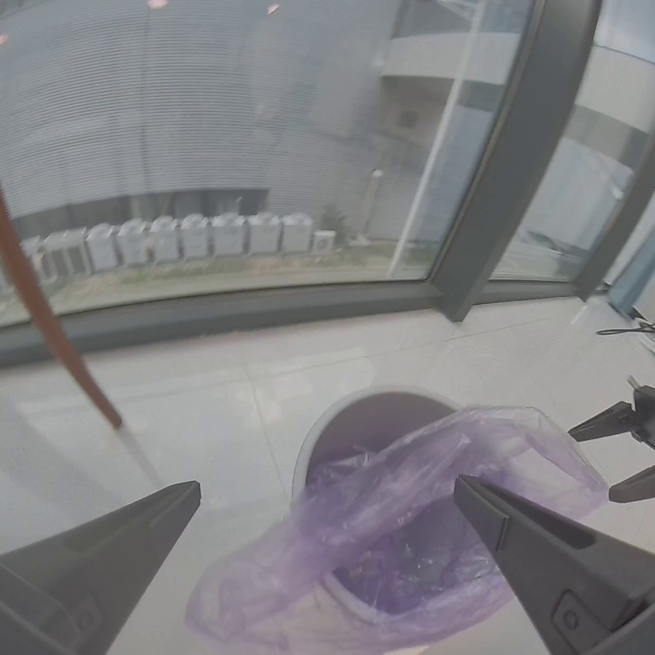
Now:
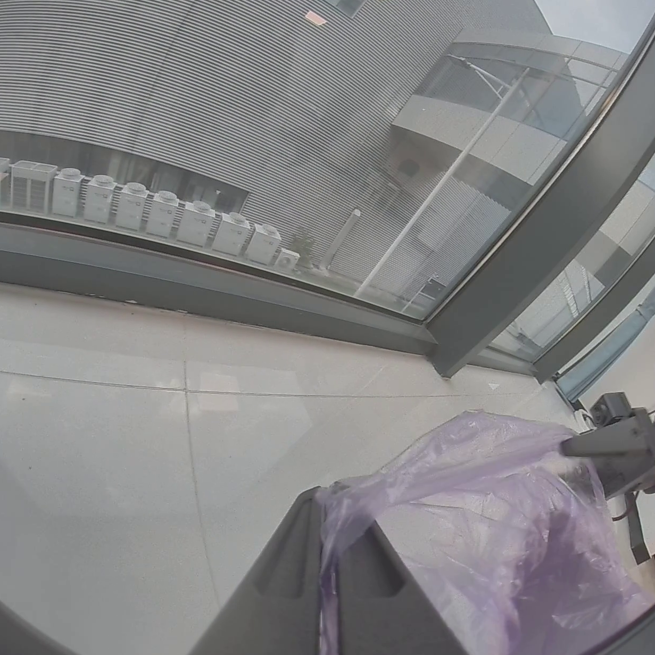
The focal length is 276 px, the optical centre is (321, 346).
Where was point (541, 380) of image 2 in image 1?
[585, 298]
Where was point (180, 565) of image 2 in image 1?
[261, 470]
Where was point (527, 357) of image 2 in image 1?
[566, 274]
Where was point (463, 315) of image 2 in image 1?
[455, 266]
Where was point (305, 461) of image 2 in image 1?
[331, 404]
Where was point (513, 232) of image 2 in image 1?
[477, 182]
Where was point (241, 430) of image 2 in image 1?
[287, 393]
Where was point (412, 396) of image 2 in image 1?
[420, 345]
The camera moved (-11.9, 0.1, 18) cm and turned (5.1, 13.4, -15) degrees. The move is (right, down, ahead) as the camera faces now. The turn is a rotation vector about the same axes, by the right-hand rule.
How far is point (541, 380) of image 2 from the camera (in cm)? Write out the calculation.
Match in image 1: (585, 298)
Lens distortion: too large to triangulate
Estimated depth ~ 158.7 cm
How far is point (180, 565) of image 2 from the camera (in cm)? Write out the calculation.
Match in image 1: (261, 470)
Lens distortion: too large to triangulate
Estimated depth ~ 18.6 cm
